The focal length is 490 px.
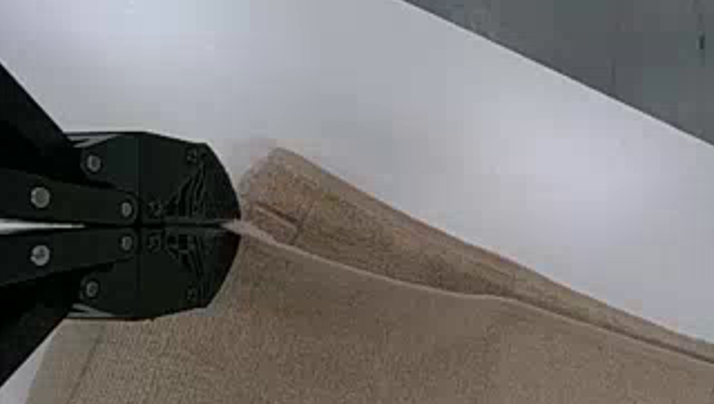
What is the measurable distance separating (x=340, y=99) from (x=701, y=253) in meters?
0.332

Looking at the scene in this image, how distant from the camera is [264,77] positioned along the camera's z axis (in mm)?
324

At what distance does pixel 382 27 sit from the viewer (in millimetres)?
362

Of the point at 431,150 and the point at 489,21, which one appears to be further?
the point at 489,21

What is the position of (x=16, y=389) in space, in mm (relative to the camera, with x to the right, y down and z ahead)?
(-162, 90, 241)

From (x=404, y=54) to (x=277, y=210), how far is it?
0.505ft

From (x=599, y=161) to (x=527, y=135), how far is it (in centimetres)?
7.0

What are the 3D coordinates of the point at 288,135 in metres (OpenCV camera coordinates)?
(-0.042, -0.042, 0.316)

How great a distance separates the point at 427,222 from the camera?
0.324 m

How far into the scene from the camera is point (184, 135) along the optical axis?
0.298 meters

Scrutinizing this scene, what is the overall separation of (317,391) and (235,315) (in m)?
0.061

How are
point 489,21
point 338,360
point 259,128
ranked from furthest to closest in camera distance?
1. point 489,21
2. point 259,128
3. point 338,360

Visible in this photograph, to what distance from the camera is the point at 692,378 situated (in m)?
0.345

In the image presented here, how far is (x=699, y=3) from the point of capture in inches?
73.44

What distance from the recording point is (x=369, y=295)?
280mm

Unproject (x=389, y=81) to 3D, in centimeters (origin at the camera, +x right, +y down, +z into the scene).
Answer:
(2.4, -8.6, 34.9)

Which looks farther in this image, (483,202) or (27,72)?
(483,202)

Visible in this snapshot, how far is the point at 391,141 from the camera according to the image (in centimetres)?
33.5

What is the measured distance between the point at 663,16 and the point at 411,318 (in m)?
2.030

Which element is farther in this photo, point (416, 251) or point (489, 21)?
point (489, 21)

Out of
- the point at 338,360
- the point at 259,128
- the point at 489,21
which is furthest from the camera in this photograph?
the point at 489,21

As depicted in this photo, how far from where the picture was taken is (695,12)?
1.839 meters

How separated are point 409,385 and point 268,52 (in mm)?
230
